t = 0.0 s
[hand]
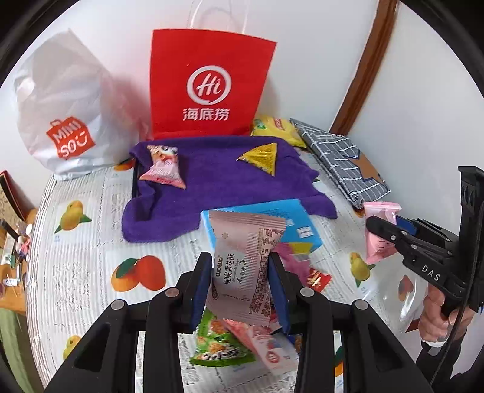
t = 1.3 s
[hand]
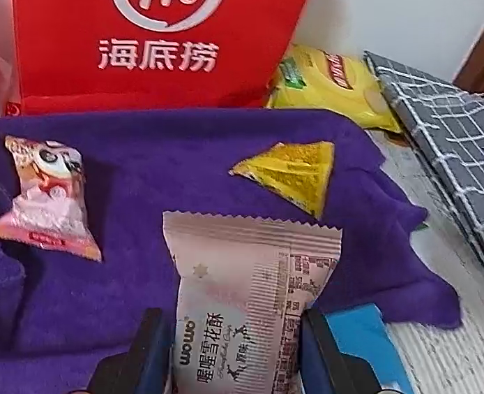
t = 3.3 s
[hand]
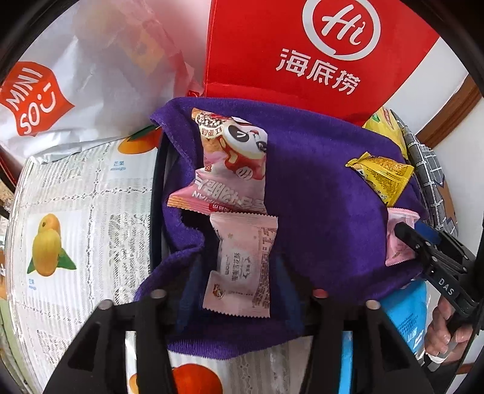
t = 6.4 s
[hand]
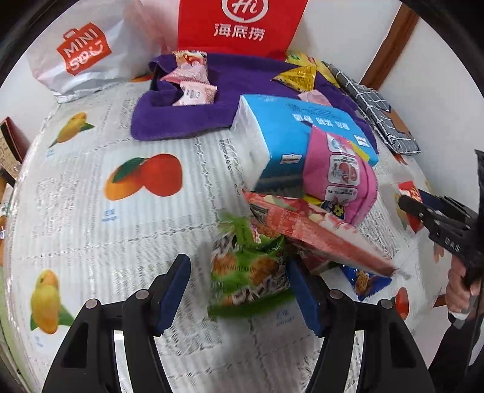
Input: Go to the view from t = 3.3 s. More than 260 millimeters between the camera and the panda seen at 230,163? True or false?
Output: False
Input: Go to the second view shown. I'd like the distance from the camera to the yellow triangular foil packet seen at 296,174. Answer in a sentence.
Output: The z-distance from the camera to the yellow triangular foil packet seen at 296,174 is 352 millimeters.
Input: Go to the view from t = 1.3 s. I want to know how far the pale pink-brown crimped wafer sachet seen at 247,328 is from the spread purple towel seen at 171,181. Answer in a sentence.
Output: The segment joining the pale pink-brown crimped wafer sachet seen at 247,328 and the spread purple towel seen at 171,181 has a length of 253 millimeters.
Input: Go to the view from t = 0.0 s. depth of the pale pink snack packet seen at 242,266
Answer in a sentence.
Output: The estimated depth of the pale pink snack packet seen at 242,266 from the camera is 114 millimeters.
